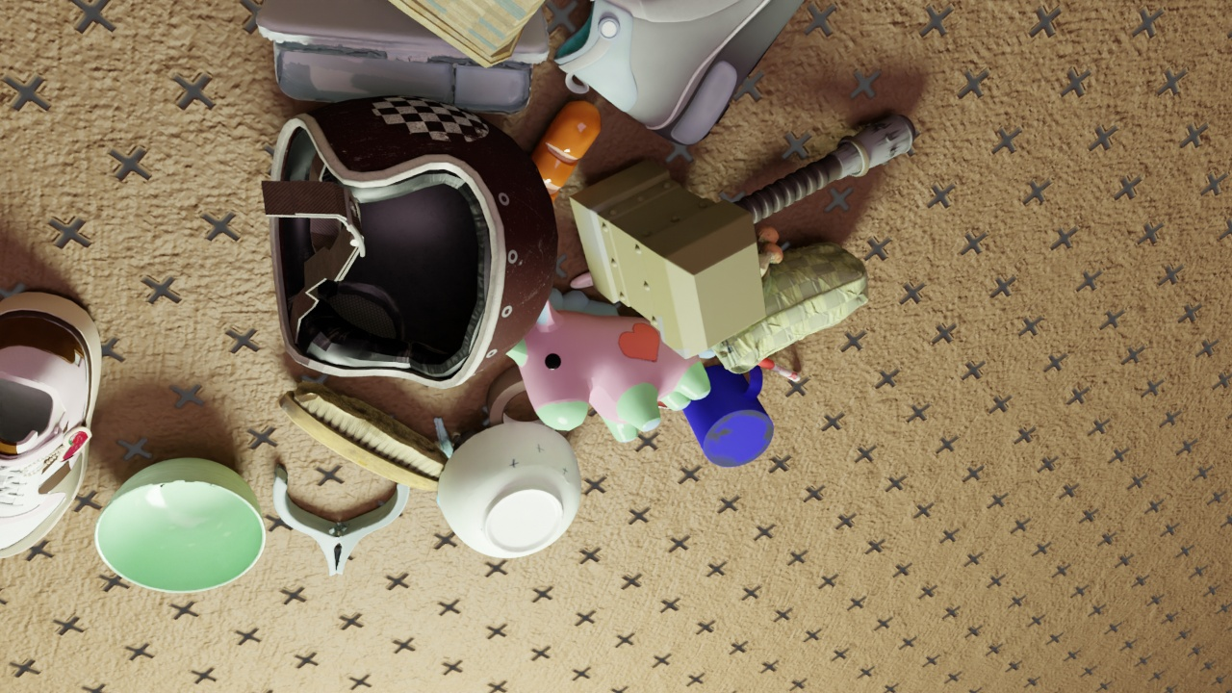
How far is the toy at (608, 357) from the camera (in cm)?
87.6
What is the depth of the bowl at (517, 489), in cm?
92.1
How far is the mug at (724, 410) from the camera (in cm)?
96.5
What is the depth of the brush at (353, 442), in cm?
89.2
